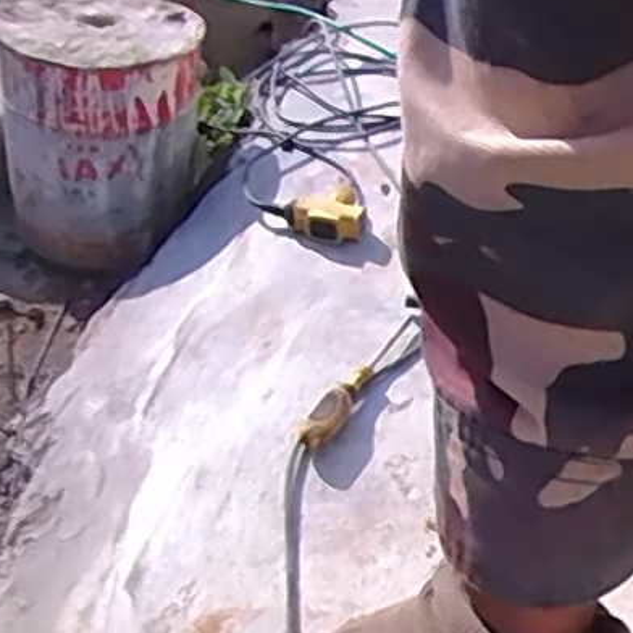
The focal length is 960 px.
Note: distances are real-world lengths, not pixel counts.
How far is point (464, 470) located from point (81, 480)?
703 millimetres

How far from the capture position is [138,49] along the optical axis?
1.292 meters

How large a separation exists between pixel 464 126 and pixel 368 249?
2.967 ft

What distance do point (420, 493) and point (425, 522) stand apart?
1.41 inches

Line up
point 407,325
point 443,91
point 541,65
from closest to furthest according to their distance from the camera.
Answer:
point 541,65 → point 443,91 → point 407,325

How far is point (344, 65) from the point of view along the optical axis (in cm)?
152.9

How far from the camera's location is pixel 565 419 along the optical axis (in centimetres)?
27.2

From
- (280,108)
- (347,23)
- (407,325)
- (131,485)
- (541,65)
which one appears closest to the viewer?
(541,65)

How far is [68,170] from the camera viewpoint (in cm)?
133.7

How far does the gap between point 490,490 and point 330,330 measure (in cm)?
76.8

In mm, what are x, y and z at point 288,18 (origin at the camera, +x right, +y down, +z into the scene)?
(-53, -553, 1761)

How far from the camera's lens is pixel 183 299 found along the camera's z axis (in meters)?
1.144

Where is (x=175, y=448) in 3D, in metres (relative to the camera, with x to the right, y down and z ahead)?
(-0.133, 0.124, 0.931)

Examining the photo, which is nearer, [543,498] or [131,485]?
[543,498]

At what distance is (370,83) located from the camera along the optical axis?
58.45 inches

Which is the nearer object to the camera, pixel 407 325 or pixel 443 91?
pixel 443 91

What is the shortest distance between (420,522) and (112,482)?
11.49 inches

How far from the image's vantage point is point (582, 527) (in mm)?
282

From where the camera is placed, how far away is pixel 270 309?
3.603 feet

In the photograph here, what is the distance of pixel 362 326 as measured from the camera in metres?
1.052

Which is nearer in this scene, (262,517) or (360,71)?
(262,517)

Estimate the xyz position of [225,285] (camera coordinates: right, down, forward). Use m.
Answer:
(-0.108, -0.038, 1.153)

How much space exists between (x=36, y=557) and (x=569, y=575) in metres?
0.690
